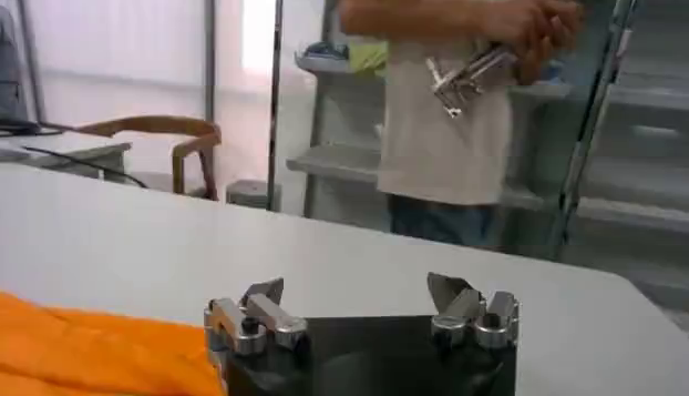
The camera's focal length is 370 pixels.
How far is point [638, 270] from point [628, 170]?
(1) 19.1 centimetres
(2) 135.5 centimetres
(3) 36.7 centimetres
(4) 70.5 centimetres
3
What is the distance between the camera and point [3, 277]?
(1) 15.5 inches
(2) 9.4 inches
1
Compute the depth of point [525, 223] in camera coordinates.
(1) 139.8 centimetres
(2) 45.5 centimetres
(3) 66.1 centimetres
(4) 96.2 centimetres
1
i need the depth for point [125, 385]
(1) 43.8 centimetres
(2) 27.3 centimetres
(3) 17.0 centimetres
2
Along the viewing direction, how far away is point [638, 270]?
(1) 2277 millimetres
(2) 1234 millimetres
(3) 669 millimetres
2
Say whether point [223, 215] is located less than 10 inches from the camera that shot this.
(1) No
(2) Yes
1
